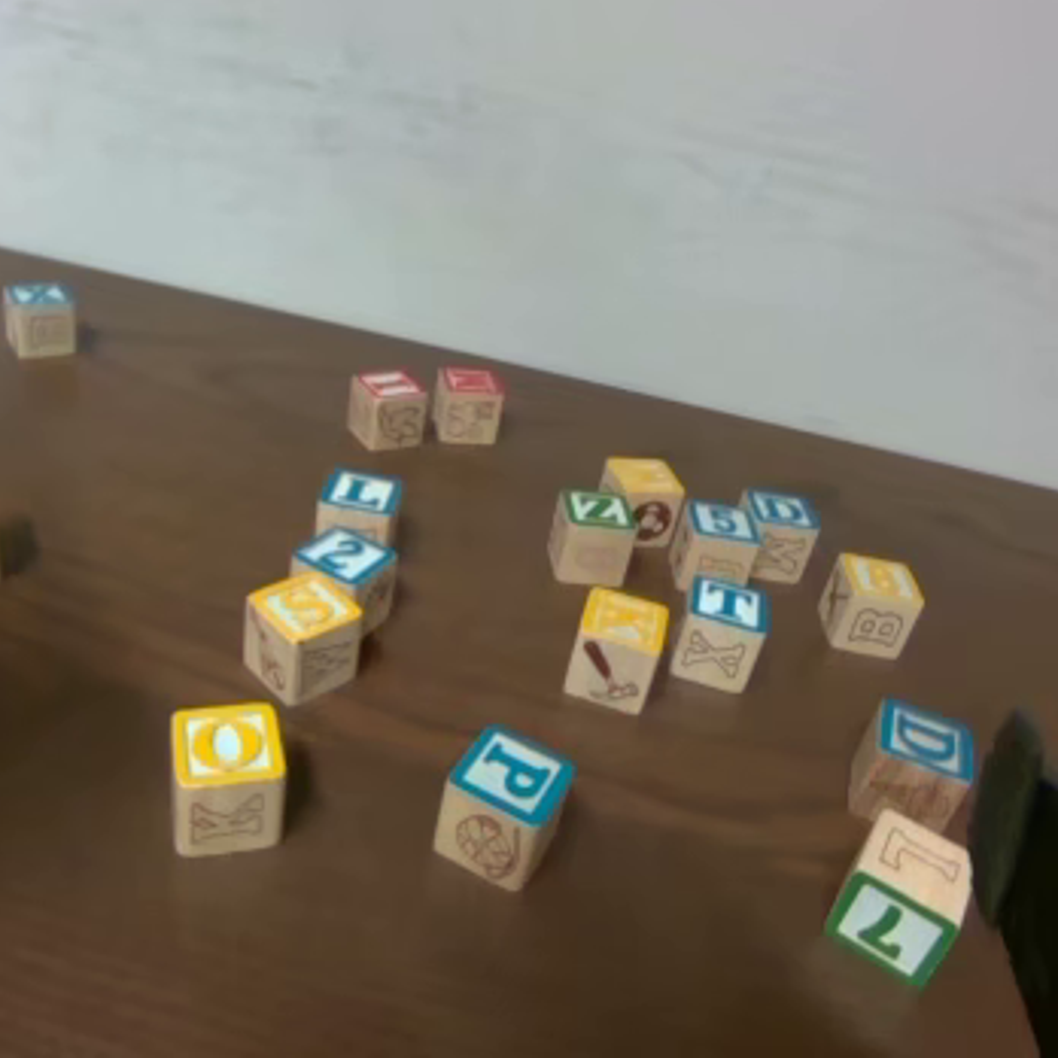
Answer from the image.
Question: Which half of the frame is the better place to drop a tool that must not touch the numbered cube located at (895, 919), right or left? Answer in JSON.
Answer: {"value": "left"}

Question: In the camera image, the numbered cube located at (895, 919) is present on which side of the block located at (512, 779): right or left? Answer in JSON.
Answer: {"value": "right"}

